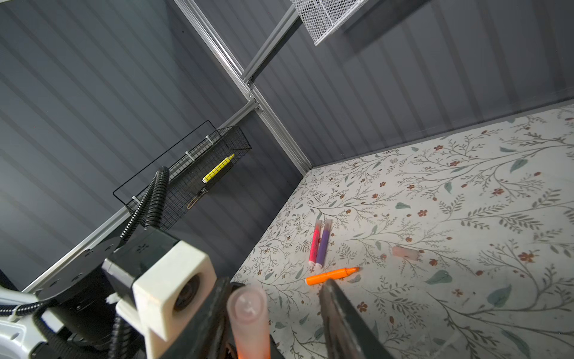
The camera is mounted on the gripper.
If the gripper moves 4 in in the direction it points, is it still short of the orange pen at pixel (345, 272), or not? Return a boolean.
True
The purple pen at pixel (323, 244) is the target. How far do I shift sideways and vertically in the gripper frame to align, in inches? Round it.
Right 5 in, then down 11 in
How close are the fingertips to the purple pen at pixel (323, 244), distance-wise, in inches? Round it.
17 in
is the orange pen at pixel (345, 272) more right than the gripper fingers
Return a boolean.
True
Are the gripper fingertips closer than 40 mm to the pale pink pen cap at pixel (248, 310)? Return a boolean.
True
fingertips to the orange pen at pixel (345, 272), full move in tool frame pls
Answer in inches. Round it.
Right 5 in, then down 10 in, then forward 8 in
